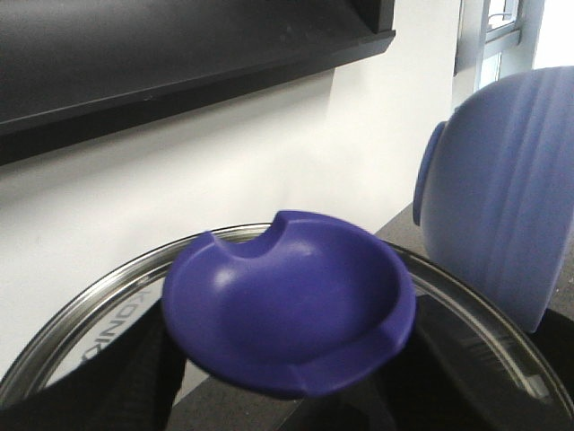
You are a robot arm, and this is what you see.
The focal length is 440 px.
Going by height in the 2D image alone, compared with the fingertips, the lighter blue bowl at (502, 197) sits higher.
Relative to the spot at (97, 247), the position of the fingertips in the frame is lower.
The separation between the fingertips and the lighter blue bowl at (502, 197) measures 0.144 m.
